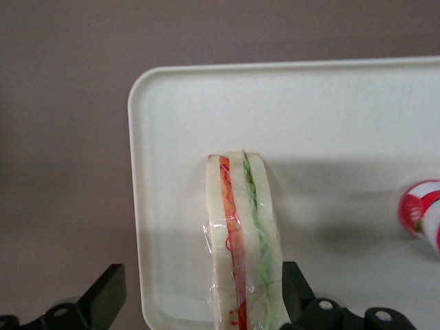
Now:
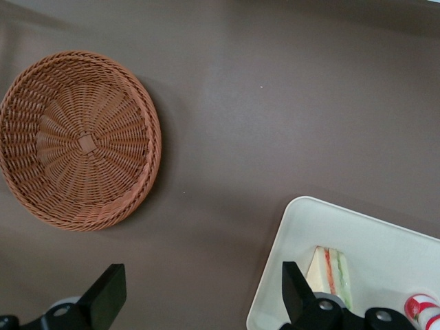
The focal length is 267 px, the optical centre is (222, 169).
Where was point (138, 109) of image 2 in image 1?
out of view
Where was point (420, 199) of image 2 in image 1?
out of view
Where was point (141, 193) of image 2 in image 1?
out of view
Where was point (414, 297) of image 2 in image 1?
[411, 191]
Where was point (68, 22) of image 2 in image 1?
out of view
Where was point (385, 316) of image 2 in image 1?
on the gripper
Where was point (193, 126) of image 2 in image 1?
out of view
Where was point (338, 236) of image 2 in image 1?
[240, 126]
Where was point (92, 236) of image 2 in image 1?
out of view
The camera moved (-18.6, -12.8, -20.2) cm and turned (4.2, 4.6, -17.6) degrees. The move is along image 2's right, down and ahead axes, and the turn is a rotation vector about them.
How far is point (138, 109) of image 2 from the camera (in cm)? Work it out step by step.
In image 1: out of view, so can't triangulate
Depth ≈ 46.0 cm
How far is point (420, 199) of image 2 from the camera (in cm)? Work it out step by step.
In image 1: out of view, so can't triangulate
Depth ≈ 41.8 cm
